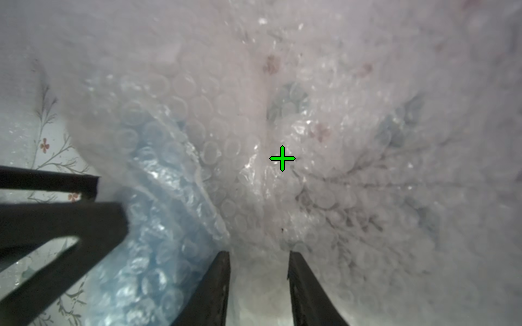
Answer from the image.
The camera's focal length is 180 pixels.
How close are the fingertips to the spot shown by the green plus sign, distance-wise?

About 2.2 inches

